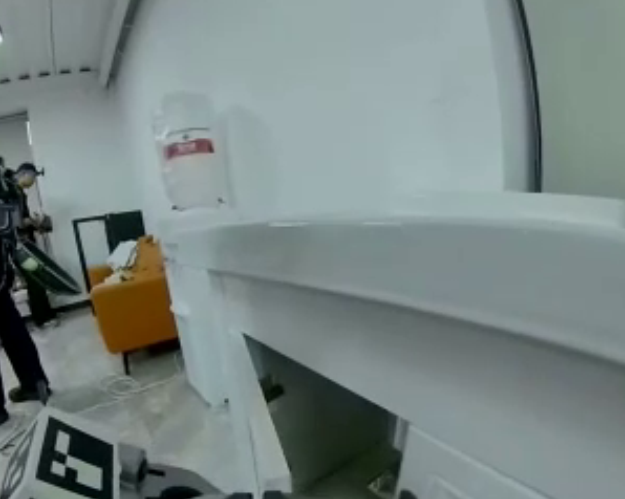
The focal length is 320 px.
the surface at (347, 361) distance from viewpoint ... 26.1 cm
the surface at (489, 116) depth value ... 58.4 cm
closest between the surface at (475, 313) and the surface at (101, 279) ... The surface at (475, 313)
d_depth(the surface at (103, 99), the surface at (456, 74)) ... 286.9 cm
the surface at (101, 418) depth (from camera) ... 119.5 cm
distance from the surface at (101, 279) to the surface at (475, 313) ... 351.3 cm
distance from the surface at (489, 116) to the surface at (456, 74) ... 11.2 cm
